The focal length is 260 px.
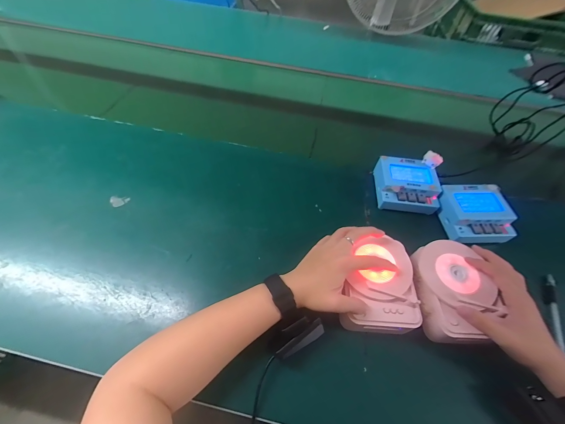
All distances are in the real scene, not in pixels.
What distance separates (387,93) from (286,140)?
25.63 inches

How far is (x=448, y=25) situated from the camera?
1332 mm

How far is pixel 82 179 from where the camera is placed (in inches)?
18.52

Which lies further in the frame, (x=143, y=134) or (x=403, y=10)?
(x=403, y=10)

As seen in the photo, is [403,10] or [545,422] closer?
[545,422]

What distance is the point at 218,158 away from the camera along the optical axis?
1.704 ft

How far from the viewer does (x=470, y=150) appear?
727mm

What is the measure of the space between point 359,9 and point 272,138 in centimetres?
71.3

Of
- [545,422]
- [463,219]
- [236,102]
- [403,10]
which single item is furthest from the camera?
[403,10]

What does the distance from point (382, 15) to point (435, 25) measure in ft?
2.381

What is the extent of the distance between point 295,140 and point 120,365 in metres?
0.581

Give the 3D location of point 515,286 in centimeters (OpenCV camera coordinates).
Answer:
(30.6, 9.8, 33.5)

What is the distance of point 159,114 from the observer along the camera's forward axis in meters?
0.784

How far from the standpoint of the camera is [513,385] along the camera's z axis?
11.88 inches

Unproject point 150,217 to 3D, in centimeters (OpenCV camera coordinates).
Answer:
(-22.7, 0.9, 44.0)

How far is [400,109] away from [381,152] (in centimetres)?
27.3

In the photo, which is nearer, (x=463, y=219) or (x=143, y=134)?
(x=463, y=219)

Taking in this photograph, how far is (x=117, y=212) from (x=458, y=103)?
90.3 centimetres

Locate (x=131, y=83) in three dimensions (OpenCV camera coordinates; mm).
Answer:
(-686, -585, 1164)

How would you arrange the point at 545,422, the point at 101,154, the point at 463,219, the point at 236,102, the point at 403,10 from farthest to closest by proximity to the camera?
the point at 403,10, the point at 236,102, the point at 101,154, the point at 463,219, the point at 545,422

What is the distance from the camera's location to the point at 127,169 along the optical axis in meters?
0.492

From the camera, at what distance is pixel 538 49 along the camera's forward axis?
3.948ft

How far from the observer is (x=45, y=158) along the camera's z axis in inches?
19.65
